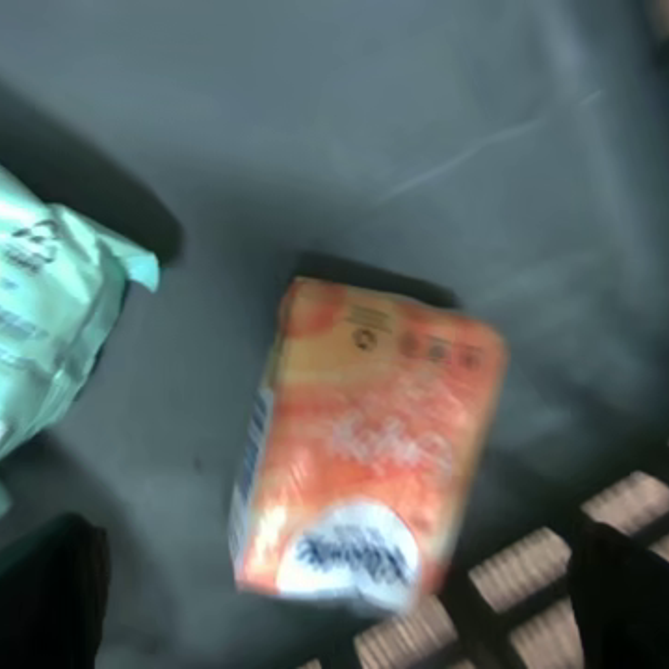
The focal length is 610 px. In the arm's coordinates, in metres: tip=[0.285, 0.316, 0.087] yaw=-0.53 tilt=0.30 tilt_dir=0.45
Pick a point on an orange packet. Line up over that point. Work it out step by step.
Orange packet: at (383, 370)
Spot straight below the gripper: (297, 444)
Error right in the image ≈ 0.020 m
Error up in the image ≈ 0.016 m
Image right, in the arm's axes = (cos(yaw), sin(yaw)) = (cos(-0.53), sin(-0.53)) = (0.863, -0.506)
Image up, in the arm's axes = (-sin(yaw), cos(yaw)) = (0.506, 0.863)
Move = error right * image right + error up * image up = 0.020 * (0.863, -0.506) + 0.016 * (0.506, 0.863) = (0.025, 0.004) m
New position = tip + move = (0.285, 0.316) + (0.025, 0.004) = (0.310, 0.320) m
Length of the move = sqrt(0.025^2 + 0.004^2) = 0.025 m
Lined up before the move (within 0.02 m)? 0.025 >= 0.02, so no
